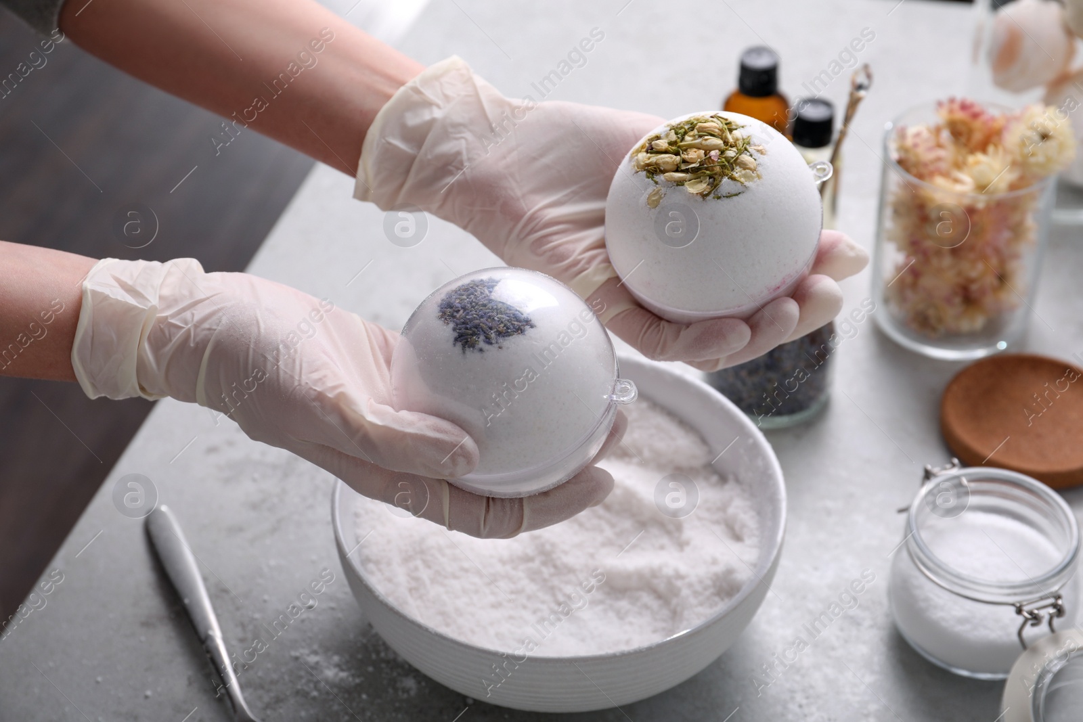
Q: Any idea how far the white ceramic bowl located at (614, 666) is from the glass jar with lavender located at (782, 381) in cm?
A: 20
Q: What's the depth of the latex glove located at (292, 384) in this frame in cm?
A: 55
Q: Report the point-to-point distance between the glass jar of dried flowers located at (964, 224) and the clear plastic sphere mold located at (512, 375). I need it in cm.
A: 27
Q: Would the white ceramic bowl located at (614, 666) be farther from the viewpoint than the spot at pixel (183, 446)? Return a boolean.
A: False
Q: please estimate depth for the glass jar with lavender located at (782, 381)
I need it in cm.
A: 68
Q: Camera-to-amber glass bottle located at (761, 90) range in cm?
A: 71
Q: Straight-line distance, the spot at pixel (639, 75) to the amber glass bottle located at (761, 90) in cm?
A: 22
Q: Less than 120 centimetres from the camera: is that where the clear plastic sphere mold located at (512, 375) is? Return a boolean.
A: True
